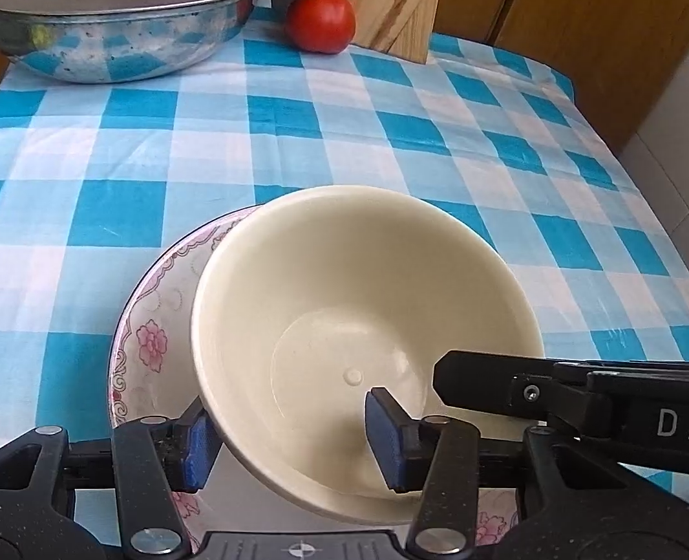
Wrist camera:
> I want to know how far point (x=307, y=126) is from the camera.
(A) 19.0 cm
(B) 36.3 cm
(B)
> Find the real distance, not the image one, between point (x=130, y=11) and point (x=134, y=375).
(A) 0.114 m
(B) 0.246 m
(B)
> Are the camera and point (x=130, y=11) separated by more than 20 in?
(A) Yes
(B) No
(B)
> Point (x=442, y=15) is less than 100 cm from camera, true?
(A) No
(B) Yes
(B)
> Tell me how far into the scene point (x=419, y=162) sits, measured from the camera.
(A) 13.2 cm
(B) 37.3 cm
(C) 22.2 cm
(B)
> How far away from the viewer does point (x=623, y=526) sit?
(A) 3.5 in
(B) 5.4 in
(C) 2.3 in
(C)
